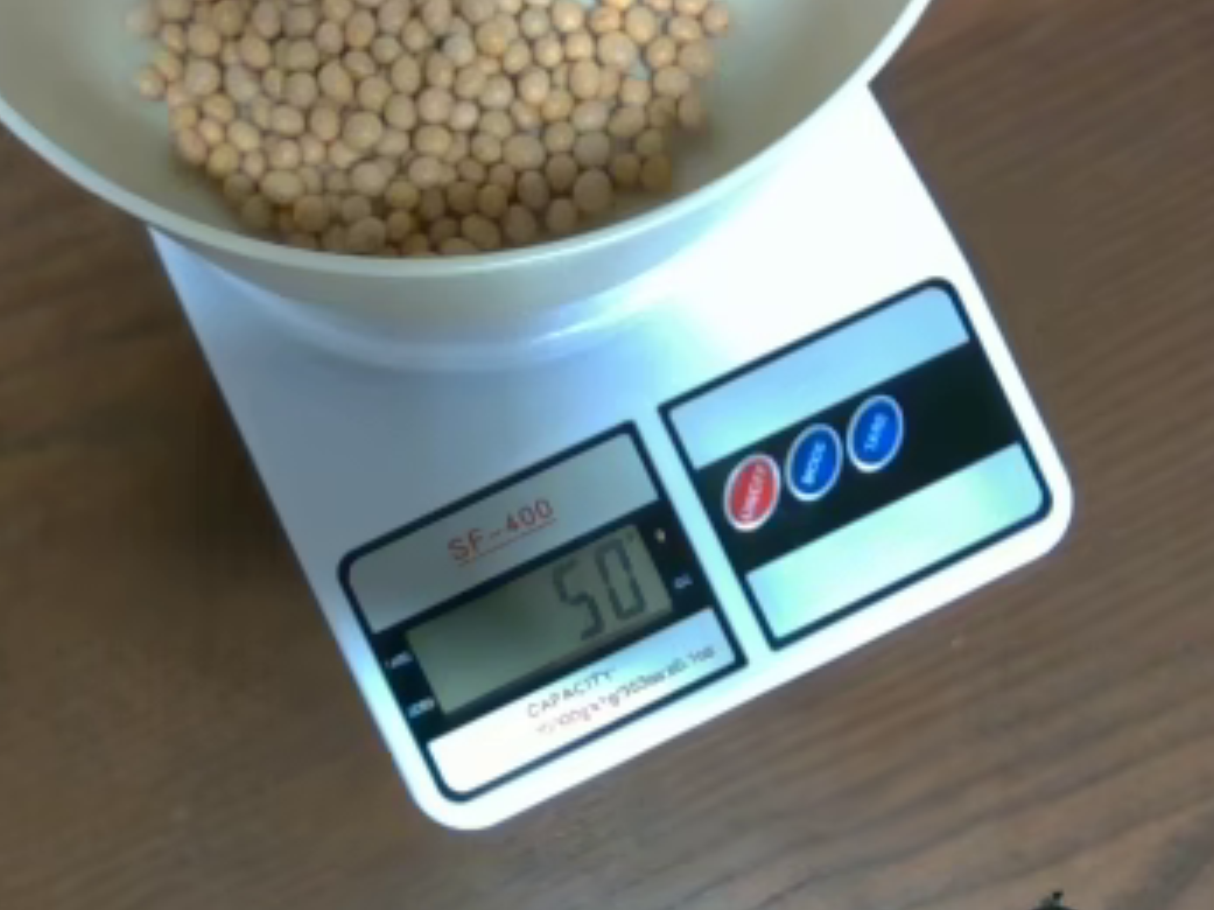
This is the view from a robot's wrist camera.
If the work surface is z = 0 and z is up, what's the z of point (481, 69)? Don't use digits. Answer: four centimetres
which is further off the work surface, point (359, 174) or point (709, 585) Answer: point (359, 174)
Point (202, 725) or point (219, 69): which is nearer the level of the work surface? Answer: point (202, 725)
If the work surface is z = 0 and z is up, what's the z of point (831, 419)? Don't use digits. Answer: two centimetres
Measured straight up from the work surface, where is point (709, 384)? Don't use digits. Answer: two centimetres
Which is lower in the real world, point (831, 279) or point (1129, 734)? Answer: point (1129, 734)
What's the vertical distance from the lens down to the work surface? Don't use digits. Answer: twenty-five centimetres
